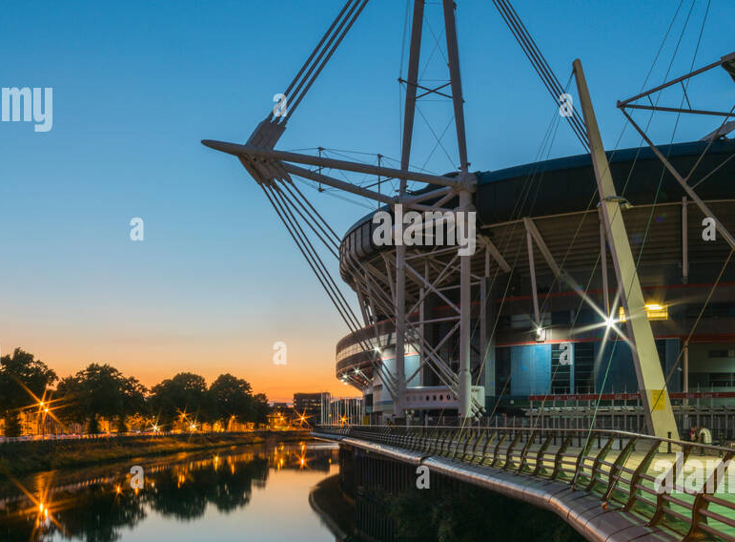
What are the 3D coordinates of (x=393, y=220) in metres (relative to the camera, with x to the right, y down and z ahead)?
(1.46, -2.78, 53.39)

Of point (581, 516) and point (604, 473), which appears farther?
point (604, 473)

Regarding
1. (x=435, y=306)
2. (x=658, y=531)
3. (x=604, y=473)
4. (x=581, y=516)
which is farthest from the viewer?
(x=435, y=306)

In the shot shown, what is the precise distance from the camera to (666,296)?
61.9 m

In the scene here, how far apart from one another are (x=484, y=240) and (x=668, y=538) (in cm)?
5194

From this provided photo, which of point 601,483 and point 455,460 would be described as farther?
point 455,460

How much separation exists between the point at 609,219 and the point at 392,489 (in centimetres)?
2347

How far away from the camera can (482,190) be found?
200ft

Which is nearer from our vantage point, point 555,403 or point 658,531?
point 658,531

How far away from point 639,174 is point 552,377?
17.7 meters

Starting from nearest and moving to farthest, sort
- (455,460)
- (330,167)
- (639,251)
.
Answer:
1. (455,460)
2. (330,167)
3. (639,251)

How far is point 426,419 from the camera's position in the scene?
58606 mm

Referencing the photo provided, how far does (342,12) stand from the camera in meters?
47.4

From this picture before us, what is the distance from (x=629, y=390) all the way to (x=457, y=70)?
82.6 ft

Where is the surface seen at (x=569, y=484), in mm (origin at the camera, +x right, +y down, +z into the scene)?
(3759, 3958, 17637)

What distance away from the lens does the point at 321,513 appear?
57.1 meters

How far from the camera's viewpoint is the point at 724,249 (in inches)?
2338

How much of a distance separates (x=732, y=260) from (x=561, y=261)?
1092 centimetres

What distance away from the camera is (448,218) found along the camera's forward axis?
54.6m

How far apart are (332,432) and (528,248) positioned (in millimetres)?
24244

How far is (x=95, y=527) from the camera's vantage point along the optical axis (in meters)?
50.2

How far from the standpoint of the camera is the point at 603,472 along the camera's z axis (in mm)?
16444

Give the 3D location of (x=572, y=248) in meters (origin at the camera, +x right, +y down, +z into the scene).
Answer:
(13.57, -1.48, 62.81)
